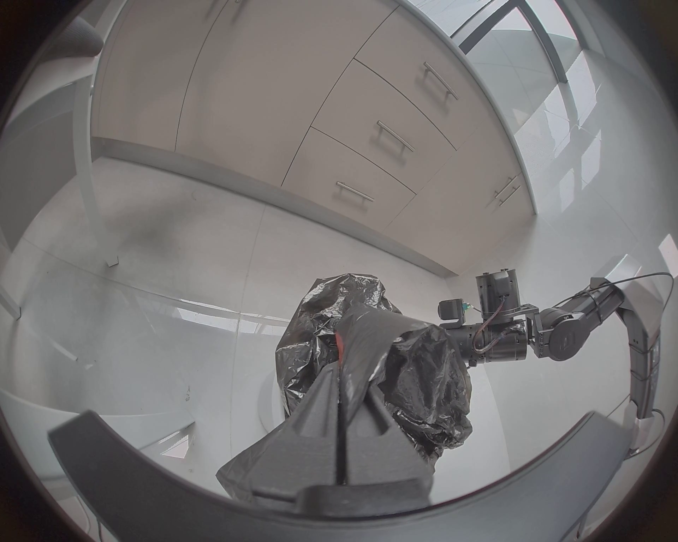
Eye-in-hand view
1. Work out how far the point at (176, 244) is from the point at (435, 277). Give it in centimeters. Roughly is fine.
135 cm
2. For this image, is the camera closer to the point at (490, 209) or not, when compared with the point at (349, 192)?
no
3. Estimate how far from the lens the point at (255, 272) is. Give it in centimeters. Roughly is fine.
46 cm
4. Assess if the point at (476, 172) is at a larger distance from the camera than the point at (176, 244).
yes
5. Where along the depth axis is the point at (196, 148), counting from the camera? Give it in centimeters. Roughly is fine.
40 cm
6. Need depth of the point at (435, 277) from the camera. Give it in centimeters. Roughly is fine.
117 cm
